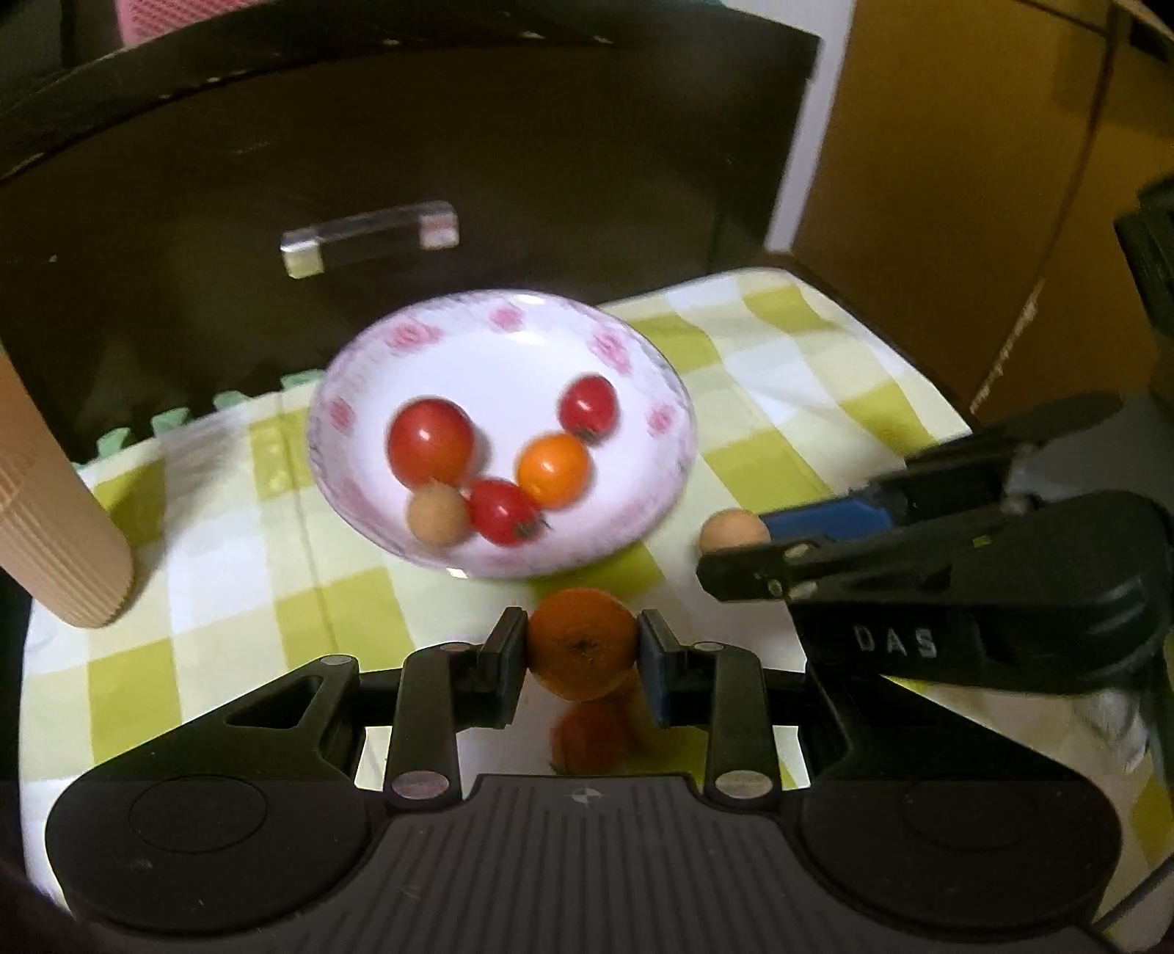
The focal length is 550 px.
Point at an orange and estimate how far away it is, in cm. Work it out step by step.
Location: (580, 634)
Edge pixels: (581, 588), (581, 701)
Apparent size = 701 - 588 = 113 px
Real size ≈ 3.1 cm
Depth = focal length · real size / apparent size = 550 · 3.1 / 113 = 15.1 cm
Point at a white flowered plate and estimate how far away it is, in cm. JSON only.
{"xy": [503, 356], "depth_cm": 30.8}
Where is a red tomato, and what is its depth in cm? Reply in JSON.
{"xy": [430, 435], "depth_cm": 22.7}
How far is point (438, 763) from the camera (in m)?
0.066
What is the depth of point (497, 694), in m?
0.105
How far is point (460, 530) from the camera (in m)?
0.219
